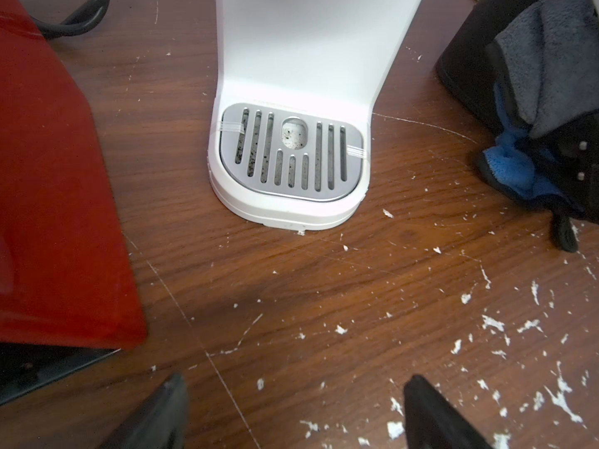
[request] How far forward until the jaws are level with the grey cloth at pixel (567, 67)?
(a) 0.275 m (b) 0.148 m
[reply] b
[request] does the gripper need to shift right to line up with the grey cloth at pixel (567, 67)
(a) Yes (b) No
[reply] a
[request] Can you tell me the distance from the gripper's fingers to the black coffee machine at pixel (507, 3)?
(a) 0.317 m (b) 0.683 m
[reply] a
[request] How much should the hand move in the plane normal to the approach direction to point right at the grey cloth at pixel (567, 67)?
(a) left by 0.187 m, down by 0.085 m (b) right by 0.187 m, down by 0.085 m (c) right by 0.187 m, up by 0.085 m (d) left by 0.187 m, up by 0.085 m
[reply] c
